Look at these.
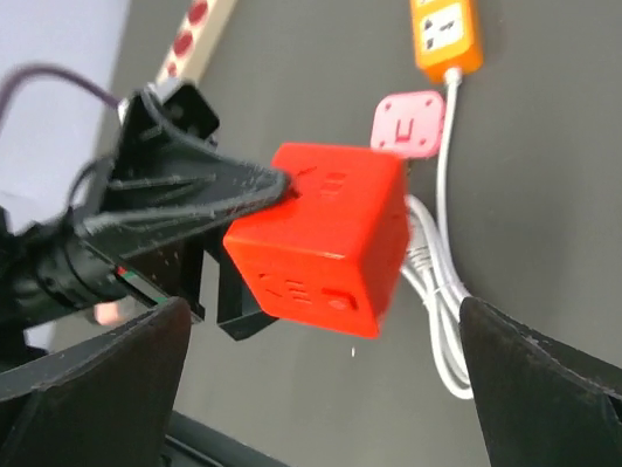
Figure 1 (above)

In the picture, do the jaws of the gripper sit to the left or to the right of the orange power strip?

left

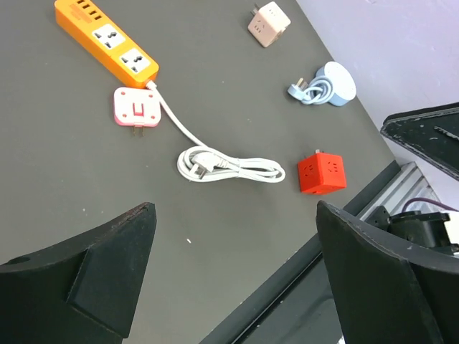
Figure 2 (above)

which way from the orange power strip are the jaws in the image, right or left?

right

